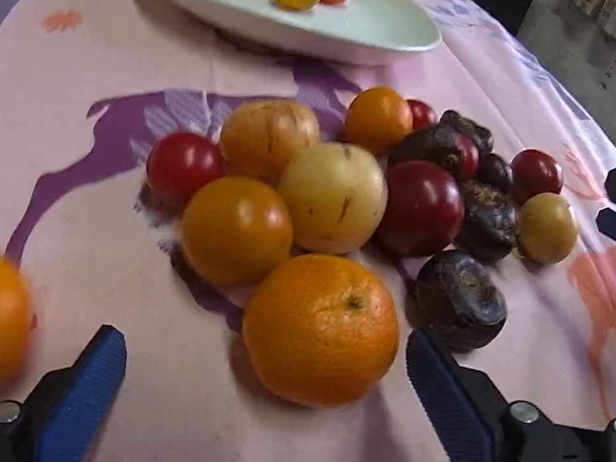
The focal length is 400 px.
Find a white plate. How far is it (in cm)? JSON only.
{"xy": [377, 26], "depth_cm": 32.0}
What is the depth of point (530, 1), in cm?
116.2
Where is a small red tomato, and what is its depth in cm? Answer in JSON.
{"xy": [183, 163], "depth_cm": 14.1}
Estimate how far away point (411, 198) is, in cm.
14.8
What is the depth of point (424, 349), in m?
0.10
